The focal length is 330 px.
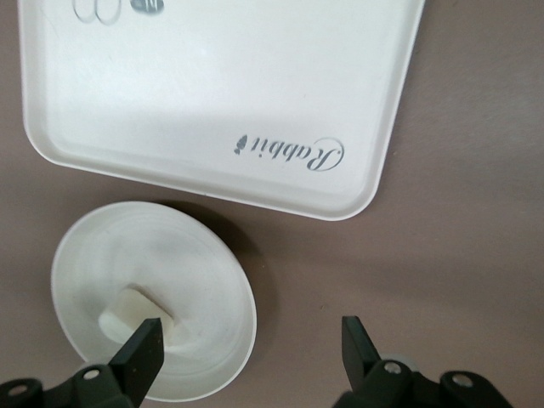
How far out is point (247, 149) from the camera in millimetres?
269

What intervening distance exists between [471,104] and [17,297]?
47.5 centimetres

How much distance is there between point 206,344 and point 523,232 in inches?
11.41

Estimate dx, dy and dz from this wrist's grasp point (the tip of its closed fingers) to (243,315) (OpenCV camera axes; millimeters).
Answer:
(-17, 41, 135)

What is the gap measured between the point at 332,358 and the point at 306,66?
254 mm

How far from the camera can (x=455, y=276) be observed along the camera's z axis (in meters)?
0.265

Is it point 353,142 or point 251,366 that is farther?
point 251,366

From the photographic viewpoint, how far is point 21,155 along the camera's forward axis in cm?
31.3

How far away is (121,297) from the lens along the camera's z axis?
1.044ft

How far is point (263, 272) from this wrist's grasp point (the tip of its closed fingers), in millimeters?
132

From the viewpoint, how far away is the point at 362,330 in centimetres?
13.3

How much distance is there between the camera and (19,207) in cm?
32.8

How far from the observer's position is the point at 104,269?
32.0 cm

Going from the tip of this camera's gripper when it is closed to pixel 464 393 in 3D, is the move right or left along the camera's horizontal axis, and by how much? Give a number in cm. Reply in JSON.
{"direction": "right", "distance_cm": 6.4}

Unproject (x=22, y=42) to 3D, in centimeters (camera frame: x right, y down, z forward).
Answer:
(-21.2, -13.7, 27.5)

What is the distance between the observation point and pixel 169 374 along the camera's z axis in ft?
1.073

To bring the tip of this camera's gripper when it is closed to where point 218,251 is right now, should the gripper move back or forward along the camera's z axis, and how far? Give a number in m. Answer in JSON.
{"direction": "forward", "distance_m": 0.124}

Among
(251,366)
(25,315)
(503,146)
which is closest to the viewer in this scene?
(503,146)

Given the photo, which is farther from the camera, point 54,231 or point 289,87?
point 54,231

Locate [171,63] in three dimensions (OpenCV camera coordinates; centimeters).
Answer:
(-8.3, -11.5, 26.4)

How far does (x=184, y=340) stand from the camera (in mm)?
325

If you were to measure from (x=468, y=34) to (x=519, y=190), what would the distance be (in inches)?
4.68

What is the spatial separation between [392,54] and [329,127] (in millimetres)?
67

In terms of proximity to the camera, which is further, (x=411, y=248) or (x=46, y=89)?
(x=46, y=89)

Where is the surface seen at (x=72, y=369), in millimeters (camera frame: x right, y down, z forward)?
(-228, 186, 368)

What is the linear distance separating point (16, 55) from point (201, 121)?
17.9 centimetres

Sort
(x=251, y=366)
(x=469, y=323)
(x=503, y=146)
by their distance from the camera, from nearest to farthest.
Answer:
(x=503, y=146)
(x=469, y=323)
(x=251, y=366)
